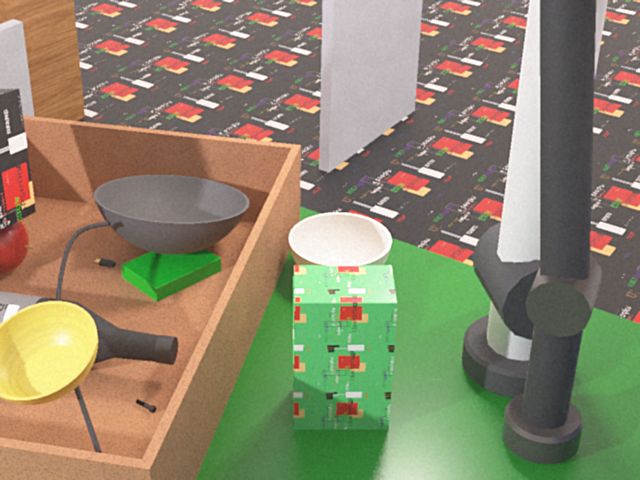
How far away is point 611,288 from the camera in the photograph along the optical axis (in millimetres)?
2786

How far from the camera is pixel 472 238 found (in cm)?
297.5

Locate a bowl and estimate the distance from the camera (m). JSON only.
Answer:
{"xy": [45, 352], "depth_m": 1.088}

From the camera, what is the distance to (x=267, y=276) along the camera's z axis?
1.31 m

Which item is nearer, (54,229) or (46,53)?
(54,229)

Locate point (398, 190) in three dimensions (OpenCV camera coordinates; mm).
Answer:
(224, -141, 3190)

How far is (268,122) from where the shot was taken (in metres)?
3.55

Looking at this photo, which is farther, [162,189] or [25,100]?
[25,100]

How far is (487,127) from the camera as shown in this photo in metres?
3.55

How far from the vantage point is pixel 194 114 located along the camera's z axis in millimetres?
3588

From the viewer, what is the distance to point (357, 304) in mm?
1059

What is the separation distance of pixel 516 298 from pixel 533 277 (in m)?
0.03

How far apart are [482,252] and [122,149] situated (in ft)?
1.74

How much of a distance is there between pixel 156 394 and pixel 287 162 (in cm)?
35.2

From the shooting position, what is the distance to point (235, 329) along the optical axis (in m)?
1.17

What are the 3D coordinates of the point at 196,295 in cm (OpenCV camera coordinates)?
(-14.7, 6.6, 133.6)

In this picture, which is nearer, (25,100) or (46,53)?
(25,100)

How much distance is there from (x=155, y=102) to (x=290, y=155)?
2345 millimetres
